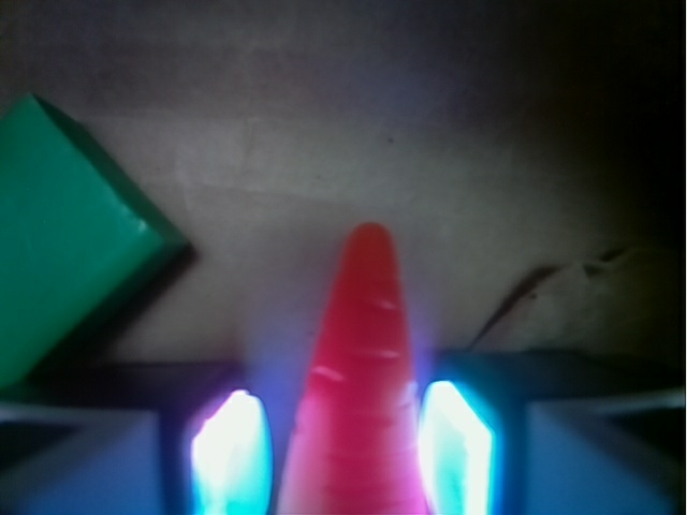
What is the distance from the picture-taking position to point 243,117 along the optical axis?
0.061m

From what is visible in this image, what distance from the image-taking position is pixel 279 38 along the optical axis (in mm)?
61

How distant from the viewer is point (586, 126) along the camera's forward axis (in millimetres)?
63

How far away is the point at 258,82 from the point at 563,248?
63 mm

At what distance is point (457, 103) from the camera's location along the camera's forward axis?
62mm

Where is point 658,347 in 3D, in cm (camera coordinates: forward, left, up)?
(6.2, -6.4, -1.6)

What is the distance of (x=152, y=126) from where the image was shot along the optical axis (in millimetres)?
61

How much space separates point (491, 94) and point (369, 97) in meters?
0.022

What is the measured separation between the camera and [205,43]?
60mm

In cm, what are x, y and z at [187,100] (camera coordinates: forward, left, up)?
(6.1, 2.4, 2.8)

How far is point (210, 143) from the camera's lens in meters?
0.061

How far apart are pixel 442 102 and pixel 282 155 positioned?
0.099 feet

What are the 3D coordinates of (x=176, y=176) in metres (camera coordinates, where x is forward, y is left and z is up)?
(0.061, 0.026, 0.015)

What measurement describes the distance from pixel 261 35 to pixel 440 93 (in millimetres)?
33

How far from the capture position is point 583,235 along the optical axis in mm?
64

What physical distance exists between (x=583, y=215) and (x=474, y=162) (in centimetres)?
2.3

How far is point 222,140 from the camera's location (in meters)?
0.061
